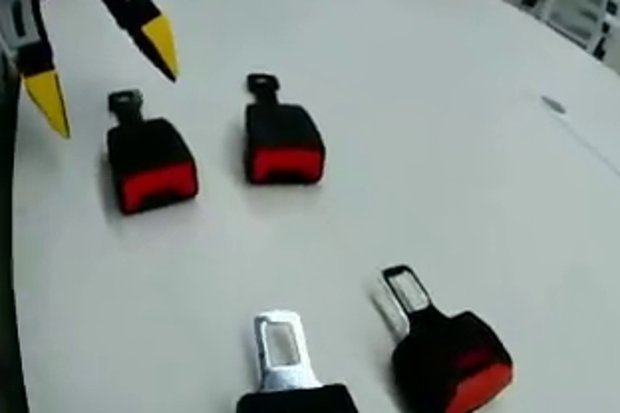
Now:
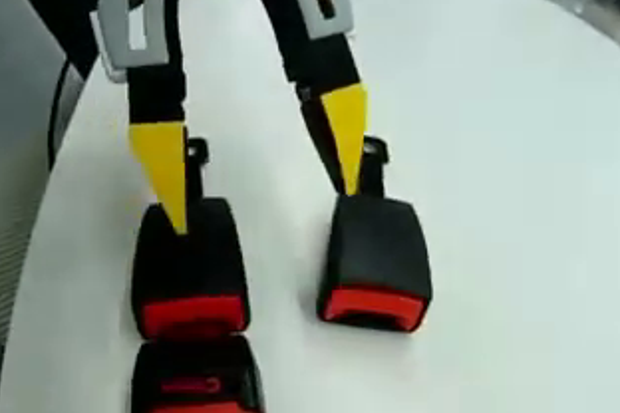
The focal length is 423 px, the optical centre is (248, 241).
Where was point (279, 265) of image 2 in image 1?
[214, 155]
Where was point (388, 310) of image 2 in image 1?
[295, 165]
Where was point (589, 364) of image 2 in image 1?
[465, 200]
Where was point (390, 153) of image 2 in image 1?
[279, 84]
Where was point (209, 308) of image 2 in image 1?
[170, 177]
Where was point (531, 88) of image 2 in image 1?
[395, 30]
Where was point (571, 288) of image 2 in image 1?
[439, 155]
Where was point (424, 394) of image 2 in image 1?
[335, 222]
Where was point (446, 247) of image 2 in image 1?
[331, 136]
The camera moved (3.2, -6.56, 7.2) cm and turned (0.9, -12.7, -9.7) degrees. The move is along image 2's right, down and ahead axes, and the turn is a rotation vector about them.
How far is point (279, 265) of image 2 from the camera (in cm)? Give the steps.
Match in image 1: (214, 155)
Lens distortion: small
Corrected for the turn = (214, 155) rotated by (-0.9, 12.7, 9.7) degrees = (322, 164)
Parallax in y = 164 − 265 = -101 px
Pixels from centre = 164 − 241 = -77 px
Depth = (focal length × move down − pixels from centre × move ahead) / parallax = (423 × (-6.56) − (-77) × 7.2) / (-101) = (-2774.88 − (-554.4)) / (-101) = -2220.48 / (-101) = 22.0 cm
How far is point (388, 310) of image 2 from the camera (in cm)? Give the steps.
Match in image 1: (295, 165)
Lens distortion: too large to triangulate
Depth by eye ≈ 18.6 cm
